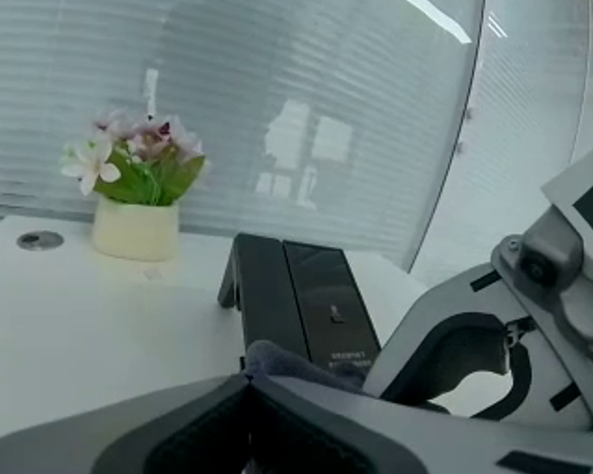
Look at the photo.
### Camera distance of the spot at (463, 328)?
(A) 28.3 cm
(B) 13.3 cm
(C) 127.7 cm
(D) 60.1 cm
B

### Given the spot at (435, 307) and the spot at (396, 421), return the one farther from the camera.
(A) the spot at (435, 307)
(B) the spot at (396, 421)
A

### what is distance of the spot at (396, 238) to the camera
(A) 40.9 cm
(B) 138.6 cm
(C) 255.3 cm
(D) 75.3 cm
D

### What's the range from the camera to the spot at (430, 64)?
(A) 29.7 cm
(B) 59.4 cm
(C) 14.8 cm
B

